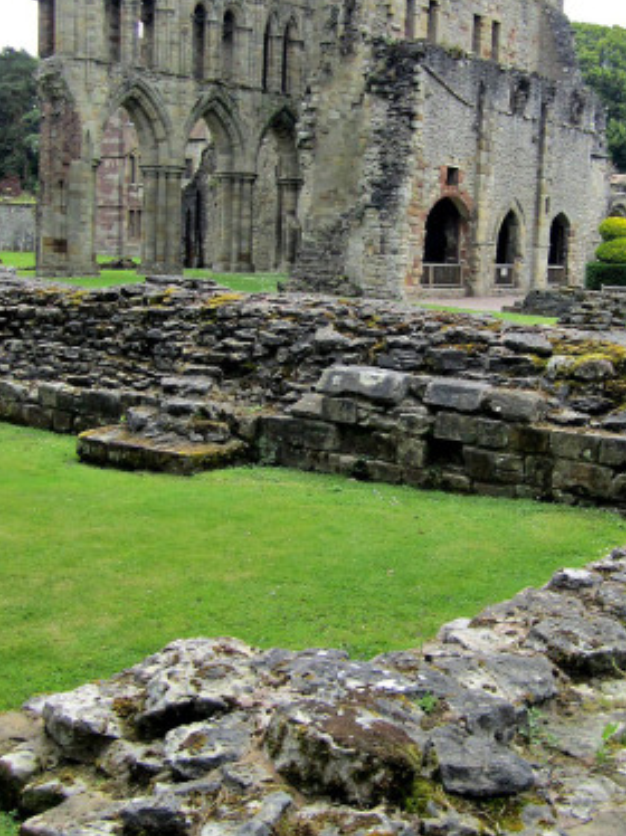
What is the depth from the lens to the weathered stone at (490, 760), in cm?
330.1
